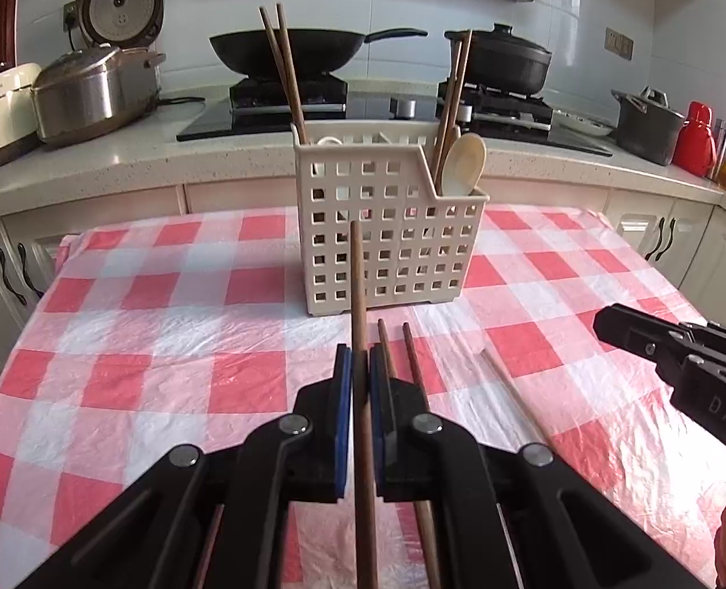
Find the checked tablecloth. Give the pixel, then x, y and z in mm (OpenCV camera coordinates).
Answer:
[161,344], at (-169, 45, 264)

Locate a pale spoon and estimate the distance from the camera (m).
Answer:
(464, 169), 0.272 m

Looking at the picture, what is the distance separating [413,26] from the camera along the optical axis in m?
0.788

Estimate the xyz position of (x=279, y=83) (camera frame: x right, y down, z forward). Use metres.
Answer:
(-0.151, -0.376, 0.545)

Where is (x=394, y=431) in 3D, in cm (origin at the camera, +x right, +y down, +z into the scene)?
(0.8, 3.3, 8.2)

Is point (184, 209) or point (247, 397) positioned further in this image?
point (184, 209)

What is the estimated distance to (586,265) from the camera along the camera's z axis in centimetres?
39.8

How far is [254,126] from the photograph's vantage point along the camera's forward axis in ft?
1.516

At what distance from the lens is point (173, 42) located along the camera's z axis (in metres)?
0.689

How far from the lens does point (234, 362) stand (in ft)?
0.850

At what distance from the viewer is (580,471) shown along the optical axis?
190 millimetres

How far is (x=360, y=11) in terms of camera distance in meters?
0.742

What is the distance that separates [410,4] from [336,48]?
48.0cm

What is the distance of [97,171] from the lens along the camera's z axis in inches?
13.90

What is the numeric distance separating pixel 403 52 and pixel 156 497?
1.082 metres

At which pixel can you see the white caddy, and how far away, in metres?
(391,240), 0.270 metres

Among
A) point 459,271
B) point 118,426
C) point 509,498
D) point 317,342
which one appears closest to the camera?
point 509,498

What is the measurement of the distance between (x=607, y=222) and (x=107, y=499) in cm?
77.0

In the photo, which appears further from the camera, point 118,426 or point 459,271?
point 459,271

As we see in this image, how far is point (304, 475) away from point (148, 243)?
419mm
